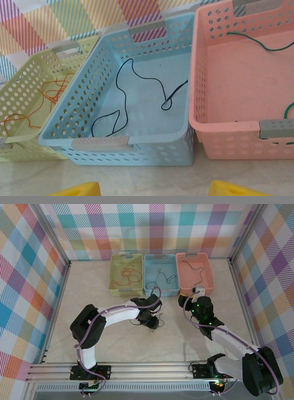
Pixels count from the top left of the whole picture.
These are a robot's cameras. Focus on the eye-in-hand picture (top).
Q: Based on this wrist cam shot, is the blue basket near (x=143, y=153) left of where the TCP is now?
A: Yes.
